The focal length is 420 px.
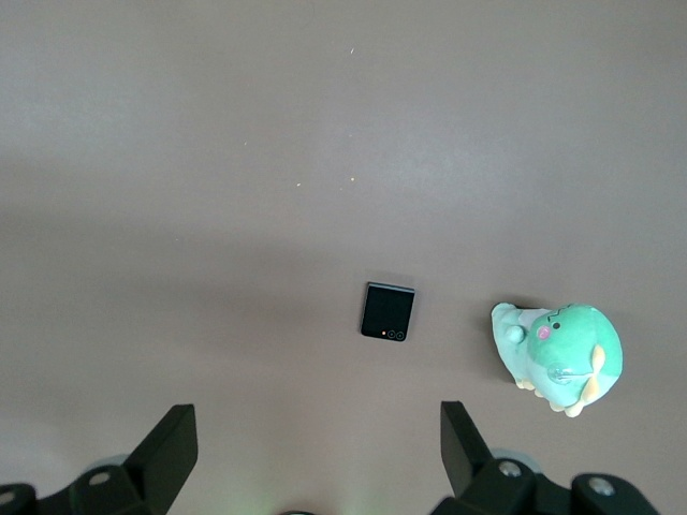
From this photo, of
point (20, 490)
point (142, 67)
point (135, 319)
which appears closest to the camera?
point (20, 490)

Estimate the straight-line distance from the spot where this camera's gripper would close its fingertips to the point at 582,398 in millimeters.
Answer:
429

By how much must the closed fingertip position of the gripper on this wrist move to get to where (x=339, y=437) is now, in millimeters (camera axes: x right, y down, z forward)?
(0, 231, 513)

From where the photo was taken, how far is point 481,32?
22.87 inches

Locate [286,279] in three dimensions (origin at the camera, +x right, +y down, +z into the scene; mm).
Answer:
(-93, 31, 642)

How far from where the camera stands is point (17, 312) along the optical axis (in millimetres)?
661

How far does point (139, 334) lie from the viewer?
66.1 cm

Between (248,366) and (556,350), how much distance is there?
44.6 centimetres

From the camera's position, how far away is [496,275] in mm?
631

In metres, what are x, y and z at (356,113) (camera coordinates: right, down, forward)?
(0.016, -0.212, 0.602)

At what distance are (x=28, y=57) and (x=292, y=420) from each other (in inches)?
26.69

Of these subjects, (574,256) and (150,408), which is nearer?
(574,256)

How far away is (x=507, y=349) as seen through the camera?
0.57 metres

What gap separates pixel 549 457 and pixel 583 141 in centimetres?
50.1

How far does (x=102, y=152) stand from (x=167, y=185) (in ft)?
0.36

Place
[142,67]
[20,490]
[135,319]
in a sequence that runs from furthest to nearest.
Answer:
[135,319]
[142,67]
[20,490]

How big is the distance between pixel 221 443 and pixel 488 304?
489 millimetres

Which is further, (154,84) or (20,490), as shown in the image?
(154,84)

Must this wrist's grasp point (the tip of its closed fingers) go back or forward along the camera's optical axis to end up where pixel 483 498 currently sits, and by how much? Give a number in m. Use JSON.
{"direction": "back", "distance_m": 0.070}

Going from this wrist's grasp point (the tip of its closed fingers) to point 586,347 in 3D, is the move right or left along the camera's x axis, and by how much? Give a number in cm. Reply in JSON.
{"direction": "right", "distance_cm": 28.1}

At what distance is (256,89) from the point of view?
602 millimetres

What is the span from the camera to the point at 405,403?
66.5 centimetres

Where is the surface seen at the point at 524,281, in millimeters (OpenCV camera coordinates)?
(272, 34, 631)

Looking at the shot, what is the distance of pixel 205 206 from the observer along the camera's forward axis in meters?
0.63

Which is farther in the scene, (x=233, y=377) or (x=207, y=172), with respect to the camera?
(x=233, y=377)

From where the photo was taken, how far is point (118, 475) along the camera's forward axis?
10.5 cm

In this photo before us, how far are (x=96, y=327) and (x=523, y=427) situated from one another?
2.315ft
